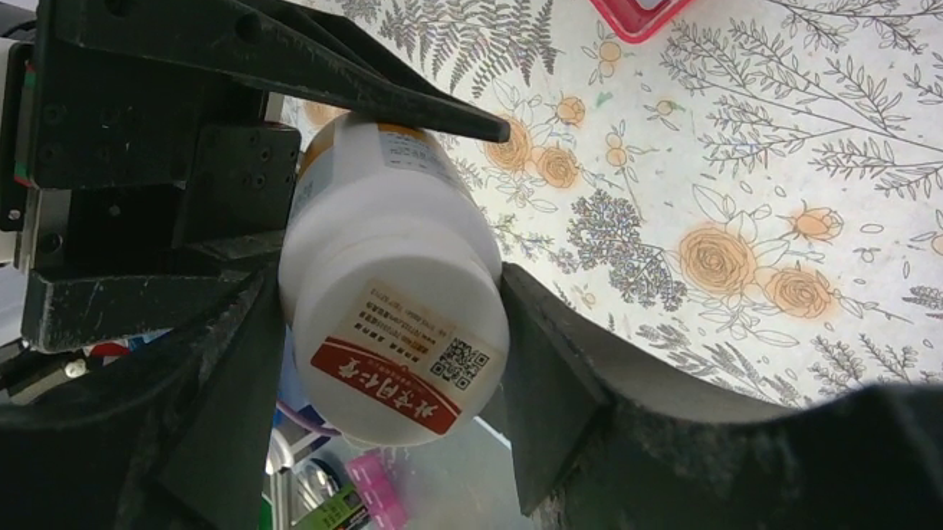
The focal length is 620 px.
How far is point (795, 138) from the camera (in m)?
0.290
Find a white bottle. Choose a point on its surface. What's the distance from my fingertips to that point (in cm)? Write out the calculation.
Where the fingertips would meet: pixel (390, 268), depth ≈ 14.9 cm
White bottle: pixel (390, 270), depth ≈ 11.4 cm
Forward = object depth - fingertip depth = 11.4 - 14.9 = -3.5 cm
Right of the fingertips ≈ 0.0 cm
Down from the fingertips ≈ -0.4 cm
Straight-line distance = √(forward² + right² + down²) = √((-3.5)² + 0.0² + (-0.4)²) = 3.5 cm
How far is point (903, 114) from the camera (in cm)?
25.7
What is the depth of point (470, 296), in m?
0.117
